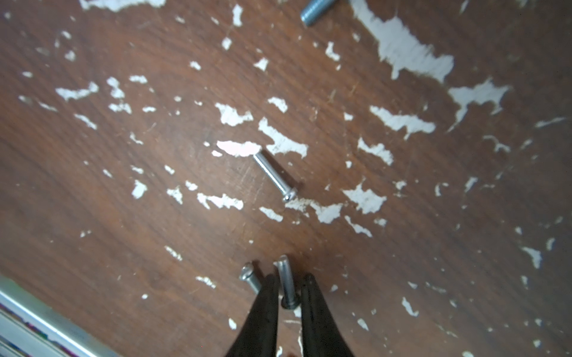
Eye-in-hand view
The spot at x=297, y=65 is how far from the camera? Tell me briefly.
Answer: Its depth is about 2.9 in.
Which of the desktop at x=124, y=223 and the spot at x=110, y=323 is the camera farther from? Tell me briefly.
Answer: Probably the spot at x=110, y=323.
Is the spot at x=52, y=183 nearer to the point the photo was taken from than the spot at x=110, y=30? (yes/no)
Answer: No.
Can you tell how far the longer screw at x=274, y=174 is from the camera? Tell me briefly.
Answer: 3.3 in, roughly.
Which one is closer to the lens, the spot at x=403, y=332 or the spot at x=448, y=104, in this image? Tell me briefly.
Answer: That would be the spot at x=448, y=104.
i need the depth for the spot at x=413, y=175
Tell me briefly.
Answer: Approximately 3.1 in.
